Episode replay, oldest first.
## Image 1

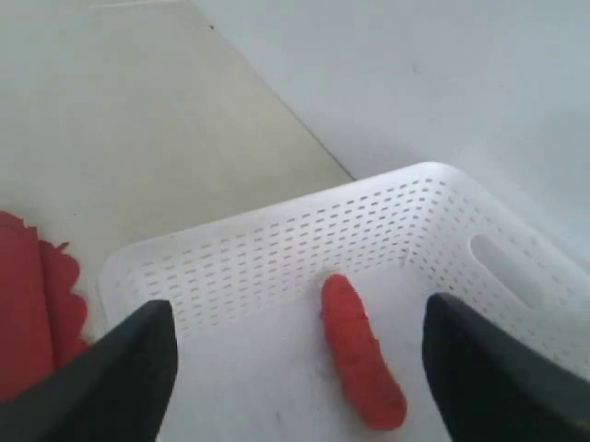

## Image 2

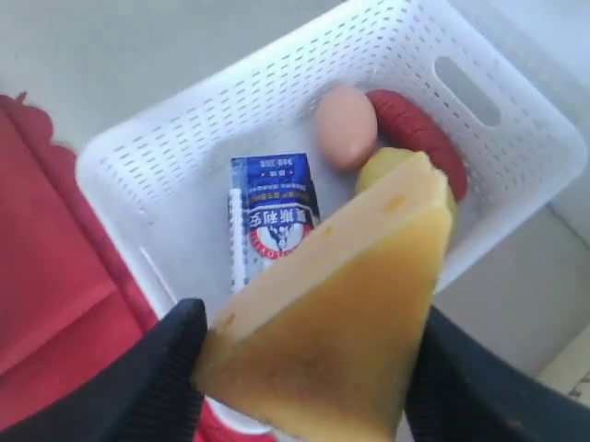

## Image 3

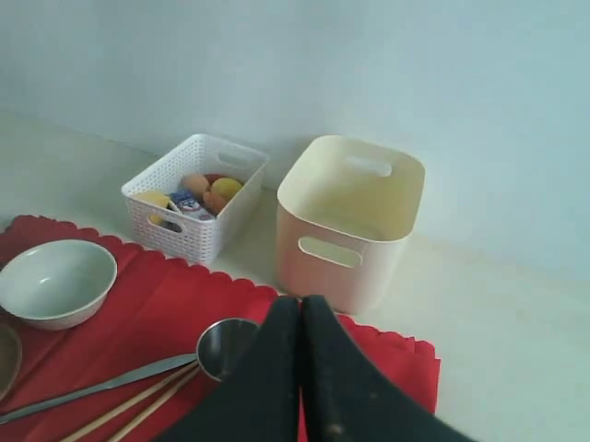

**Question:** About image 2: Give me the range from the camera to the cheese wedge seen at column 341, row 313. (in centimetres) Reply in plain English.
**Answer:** It's about 9.0 centimeters away.

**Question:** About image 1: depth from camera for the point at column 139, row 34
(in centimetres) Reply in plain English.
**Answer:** It's about 60.7 centimeters away.

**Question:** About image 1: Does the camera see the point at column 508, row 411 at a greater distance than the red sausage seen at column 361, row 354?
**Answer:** no

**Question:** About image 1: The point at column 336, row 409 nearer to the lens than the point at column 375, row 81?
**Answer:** yes

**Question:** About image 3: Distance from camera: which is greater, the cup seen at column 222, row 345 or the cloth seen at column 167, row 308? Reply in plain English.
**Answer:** It would be the cloth.

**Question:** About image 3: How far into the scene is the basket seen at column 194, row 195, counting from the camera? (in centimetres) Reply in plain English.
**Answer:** It's roughly 75.7 centimeters from the lens.

